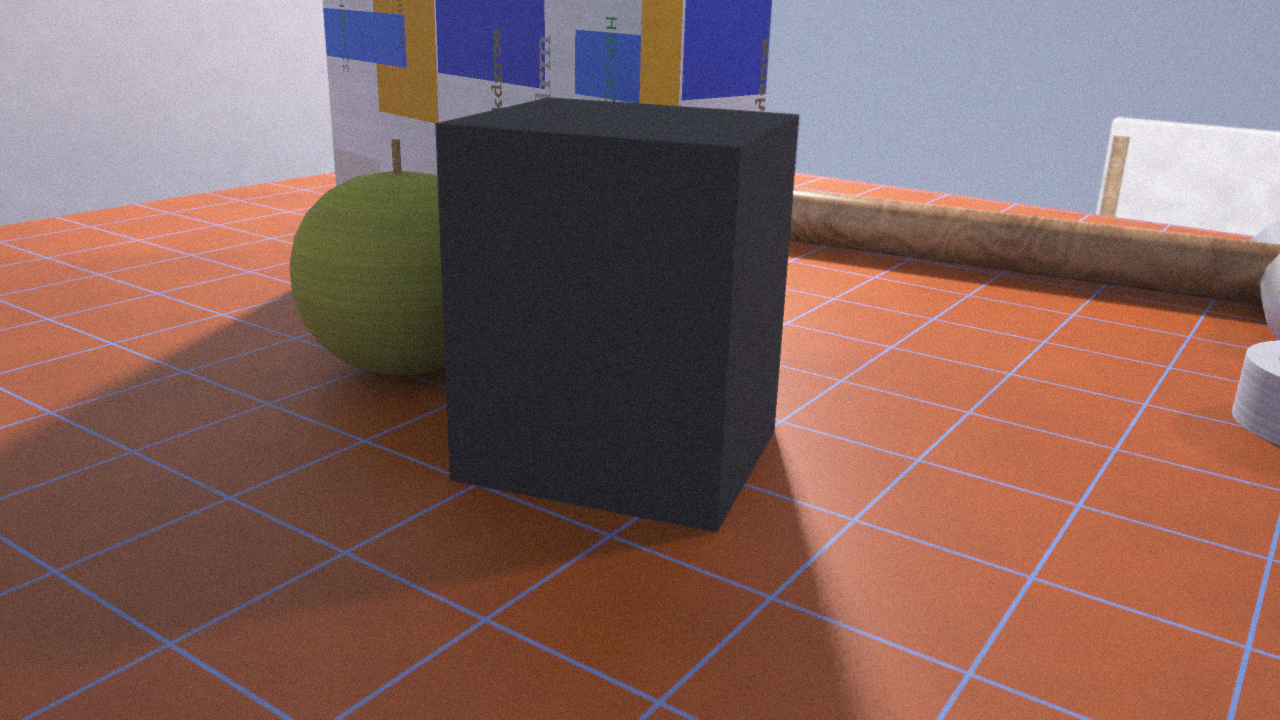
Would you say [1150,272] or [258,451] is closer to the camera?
[258,451]

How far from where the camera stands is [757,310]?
245 millimetres

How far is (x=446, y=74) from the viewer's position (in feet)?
1.165

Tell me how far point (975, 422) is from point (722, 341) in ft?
0.377

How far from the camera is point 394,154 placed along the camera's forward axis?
308mm

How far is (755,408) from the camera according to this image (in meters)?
0.260

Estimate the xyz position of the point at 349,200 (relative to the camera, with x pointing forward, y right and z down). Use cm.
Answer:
(29.7, -8.3, -4.6)

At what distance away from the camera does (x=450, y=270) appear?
0.782 ft

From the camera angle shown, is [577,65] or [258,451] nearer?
[258,451]

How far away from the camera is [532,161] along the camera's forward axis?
22.3 cm

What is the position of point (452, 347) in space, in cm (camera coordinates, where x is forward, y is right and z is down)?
(24.5, -4.4, -0.3)

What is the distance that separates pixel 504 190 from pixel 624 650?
10.1 cm

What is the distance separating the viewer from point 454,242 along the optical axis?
23.6cm

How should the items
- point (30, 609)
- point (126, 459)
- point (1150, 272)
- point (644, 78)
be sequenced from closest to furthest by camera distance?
point (30, 609) → point (126, 459) → point (644, 78) → point (1150, 272)

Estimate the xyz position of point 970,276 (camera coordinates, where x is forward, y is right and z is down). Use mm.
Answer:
(453, 144, -36)

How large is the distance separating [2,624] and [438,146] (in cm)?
12.8

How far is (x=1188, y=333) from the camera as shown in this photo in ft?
1.264

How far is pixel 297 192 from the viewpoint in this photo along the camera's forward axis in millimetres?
582

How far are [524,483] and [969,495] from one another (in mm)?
110

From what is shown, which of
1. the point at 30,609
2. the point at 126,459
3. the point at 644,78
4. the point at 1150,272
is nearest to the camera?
the point at 30,609

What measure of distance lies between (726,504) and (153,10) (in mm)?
631

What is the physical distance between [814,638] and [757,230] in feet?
0.293
